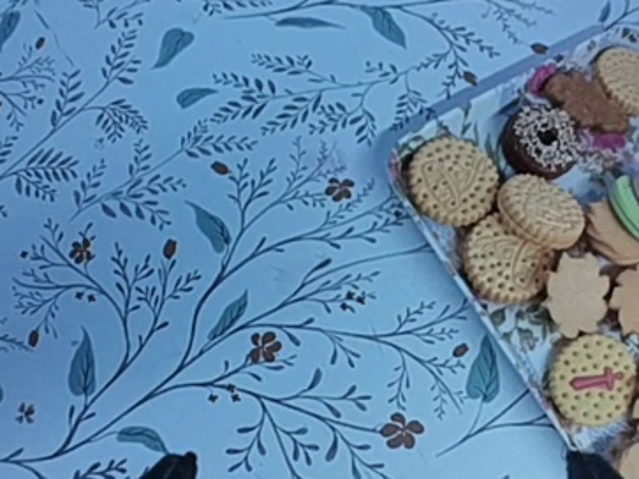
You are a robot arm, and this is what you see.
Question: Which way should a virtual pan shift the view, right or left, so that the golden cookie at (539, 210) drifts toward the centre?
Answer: right

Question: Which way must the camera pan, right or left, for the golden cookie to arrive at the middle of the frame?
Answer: right

